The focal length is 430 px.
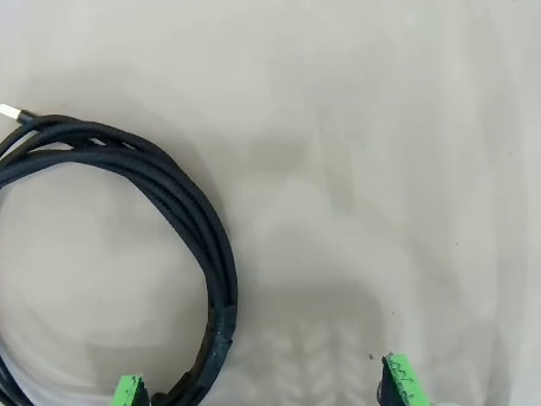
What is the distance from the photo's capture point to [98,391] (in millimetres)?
204

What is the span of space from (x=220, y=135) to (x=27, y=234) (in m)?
0.106

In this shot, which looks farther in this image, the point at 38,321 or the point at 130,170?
the point at 38,321

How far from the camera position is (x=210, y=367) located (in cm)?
17.8

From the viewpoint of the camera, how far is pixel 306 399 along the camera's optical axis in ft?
0.674

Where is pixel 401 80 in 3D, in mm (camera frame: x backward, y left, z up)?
(-172, -55, 53)

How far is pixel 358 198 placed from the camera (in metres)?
0.183

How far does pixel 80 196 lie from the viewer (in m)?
0.180

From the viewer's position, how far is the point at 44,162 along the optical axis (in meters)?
0.155

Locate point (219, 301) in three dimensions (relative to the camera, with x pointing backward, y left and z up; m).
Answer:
(-0.176, 0.022, -0.041)

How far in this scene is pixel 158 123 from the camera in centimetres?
17.4

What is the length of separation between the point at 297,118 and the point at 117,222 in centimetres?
9.1

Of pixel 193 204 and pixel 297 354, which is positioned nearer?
pixel 193 204

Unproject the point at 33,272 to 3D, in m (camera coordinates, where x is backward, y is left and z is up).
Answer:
(-0.188, 0.118, -0.032)

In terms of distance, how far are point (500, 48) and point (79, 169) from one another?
198mm

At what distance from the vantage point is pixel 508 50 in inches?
6.62

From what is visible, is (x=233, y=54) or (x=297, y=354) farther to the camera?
(x=297, y=354)

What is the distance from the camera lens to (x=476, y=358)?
20.3cm

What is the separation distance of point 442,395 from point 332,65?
0.596 feet

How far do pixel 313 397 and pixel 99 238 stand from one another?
133 millimetres

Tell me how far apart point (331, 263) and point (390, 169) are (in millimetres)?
49
